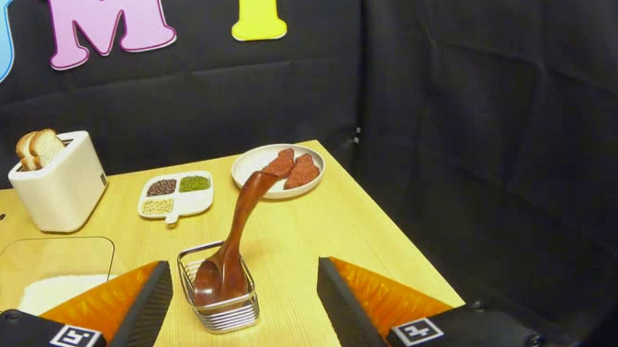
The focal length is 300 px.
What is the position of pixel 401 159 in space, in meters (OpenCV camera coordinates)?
(0.316, -0.045, 0.964)

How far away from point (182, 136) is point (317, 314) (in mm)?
658

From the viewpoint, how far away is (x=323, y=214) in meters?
0.53

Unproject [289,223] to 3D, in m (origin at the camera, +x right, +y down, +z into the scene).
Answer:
(-0.031, 0.100, 0.512)

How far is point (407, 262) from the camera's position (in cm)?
42.2

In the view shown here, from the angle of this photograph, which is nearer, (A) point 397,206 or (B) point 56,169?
(B) point 56,169

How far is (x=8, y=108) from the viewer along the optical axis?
0.47m

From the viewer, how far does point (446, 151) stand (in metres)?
0.82

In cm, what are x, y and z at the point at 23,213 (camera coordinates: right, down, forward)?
(-67.9, 15.1, 46.3)

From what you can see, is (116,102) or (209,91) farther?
(209,91)

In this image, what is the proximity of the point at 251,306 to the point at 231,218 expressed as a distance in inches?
9.92

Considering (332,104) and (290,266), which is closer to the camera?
(290,266)

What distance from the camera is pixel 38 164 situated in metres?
0.38

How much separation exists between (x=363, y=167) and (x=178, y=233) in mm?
785

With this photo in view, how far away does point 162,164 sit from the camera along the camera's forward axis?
2.587 ft

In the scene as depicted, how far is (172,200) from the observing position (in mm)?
551

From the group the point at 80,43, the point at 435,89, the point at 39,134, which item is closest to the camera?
the point at 39,134

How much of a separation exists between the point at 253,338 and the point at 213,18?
801 millimetres

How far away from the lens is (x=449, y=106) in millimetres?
763

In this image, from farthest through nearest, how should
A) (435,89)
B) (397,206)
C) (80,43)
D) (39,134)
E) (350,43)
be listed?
(397,206)
(350,43)
(435,89)
(80,43)
(39,134)

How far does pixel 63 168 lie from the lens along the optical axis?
41.9 cm

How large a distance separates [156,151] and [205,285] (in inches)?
23.92

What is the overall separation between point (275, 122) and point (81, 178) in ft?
1.96
